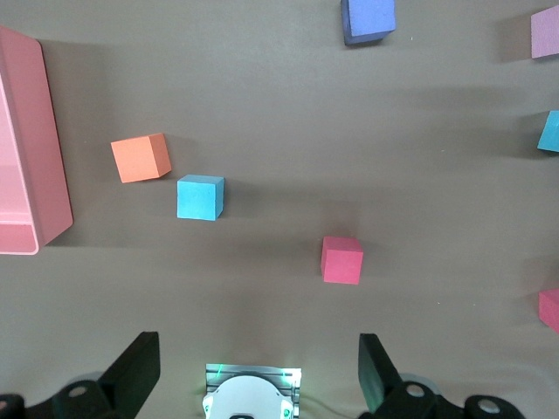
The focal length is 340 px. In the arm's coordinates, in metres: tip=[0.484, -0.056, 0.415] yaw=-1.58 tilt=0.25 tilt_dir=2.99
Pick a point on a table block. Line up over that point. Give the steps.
Table block: at (198, 192)
Where the gripper would land: (284, 166)
Offset right in the picture ≈ -0.128 m
Offset up in the picture ≈ -0.023 m
Picture right, in the arm's axes = (cos(yaw), sin(yaw)) = (cos(-1.58), sin(-1.58)) = (-0.009, -1.000)
Picture up, in the arm's axes = (-sin(yaw), cos(yaw)) = (1.000, -0.009)
Move = offset right × picture right + offset up × picture up = -0.128 × (-0.009, -1.000) + (-0.023) × (1.000, -0.009) = (-0.022, 0.128) m
Target = tip + move = (0.484, -0.056) + (-0.022, 0.128) = (0.462, 0.072) m
Length of the move = √((-0.022)² + 0.128²) = 0.130 m
Lined up before moving (within 0.02 m)? 0.130 ≥ 0.02, so no
